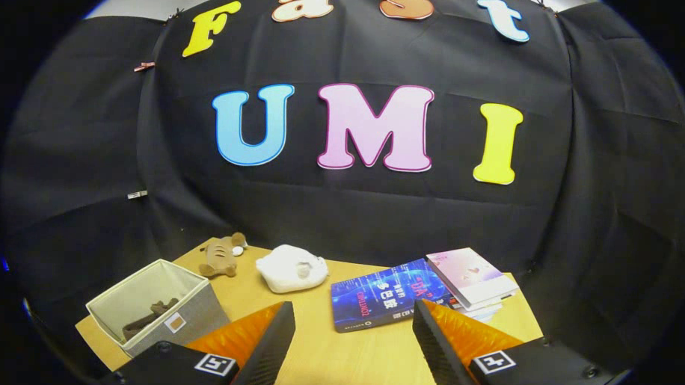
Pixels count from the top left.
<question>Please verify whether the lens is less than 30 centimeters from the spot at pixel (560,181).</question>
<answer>no</answer>
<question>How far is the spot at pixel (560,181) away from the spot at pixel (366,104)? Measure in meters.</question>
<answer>0.803 meters</answer>
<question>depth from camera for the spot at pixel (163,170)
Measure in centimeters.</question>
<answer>95.0 centimeters</answer>
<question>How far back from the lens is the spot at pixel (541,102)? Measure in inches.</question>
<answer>24.0 inches</answer>
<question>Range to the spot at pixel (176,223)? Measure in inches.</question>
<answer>39.8 inches</answer>
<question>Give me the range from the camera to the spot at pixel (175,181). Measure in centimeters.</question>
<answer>97.0 centimeters</answer>
